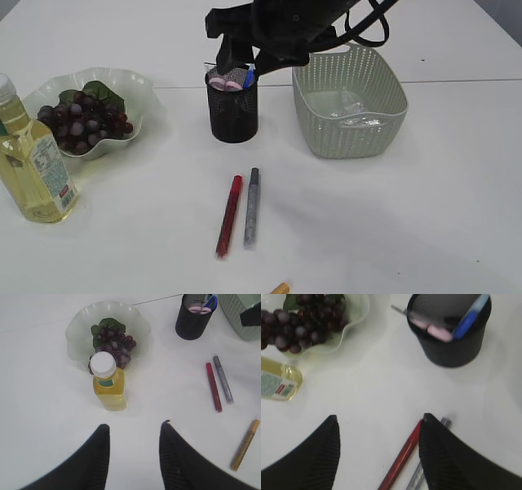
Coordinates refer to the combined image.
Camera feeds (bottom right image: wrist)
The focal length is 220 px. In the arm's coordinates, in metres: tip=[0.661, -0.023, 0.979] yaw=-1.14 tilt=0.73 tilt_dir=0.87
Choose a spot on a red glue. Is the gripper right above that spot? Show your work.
Red glue: at (401, 458)
Where the gripper would land: (425, 421)
Error right in the picture ≈ -0.031 m
Error up in the picture ≈ -0.046 m
Picture right, in the arm's axes = (cos(yaw), sin(yaw)) = (cos(-1.14), sin(-1.14)) = (0.418, -0.909)
Picture up, in the arm's axes = (-sin(yaw), cos(yaw)) = (0.909, 0.418)
Move = error right × picture right + error up × picture up = -0.031 × (0.418, -0.909) + (-0.046) × (0.909, 0.418) = (-0.055, 0.009) m
Goal = tip + move = (0.661, -0.023) + (-0.055, 0.009) = (0.606, -0.014) m
Distance to move = √((-0.055)² + 0.009²) = 0.056 m
Lined up (within 0.02 m)? 0.056 ≥ 0.02, so no
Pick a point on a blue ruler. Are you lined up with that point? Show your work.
Blue ruler: at (470, 318)
Where the gripper would land: (425, 421)
Error right in the picture ≈ 0.061 m
Error up in the picture ≈ 0.096 m
Picture right, in the arm's axes = (cos(yaw), sin(yaw)) = (cos(-1.14), sin(-1.14)) = (0.418, -0.909)
Picture up, in the arm's axes = (-sin(yaw), cos(yaw)) = (0.909, 0.418)
Move = error right × picture right + error up × picture up = 0.061 × (0.418, -0.909) + 0.096 × (0.909, 0.418) = (0.113, -0.015) m
Goal = tip + move = (0.661, -0.023) + (0.113, -0.015) = (0.774, -0.038) m
Distance to move = √(0.113² + (-0.015)²) = 0.114 m
Lined up (within 0.02 m)? 0.114 ≥ 0.02, so no
